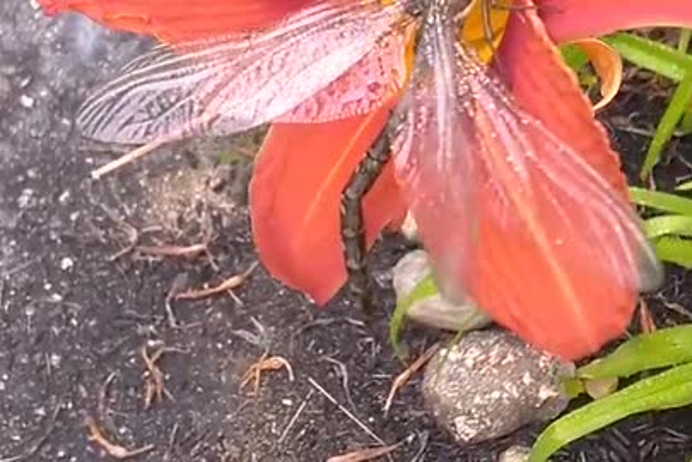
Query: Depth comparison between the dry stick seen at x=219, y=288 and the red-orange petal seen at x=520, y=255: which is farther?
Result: The dry stick
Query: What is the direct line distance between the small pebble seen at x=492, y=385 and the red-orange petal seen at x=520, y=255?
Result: 124 mm
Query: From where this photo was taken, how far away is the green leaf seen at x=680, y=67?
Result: 552 mm
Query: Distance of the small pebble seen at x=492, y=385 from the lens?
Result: 575 mm
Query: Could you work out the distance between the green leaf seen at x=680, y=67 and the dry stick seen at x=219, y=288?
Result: 118 mm
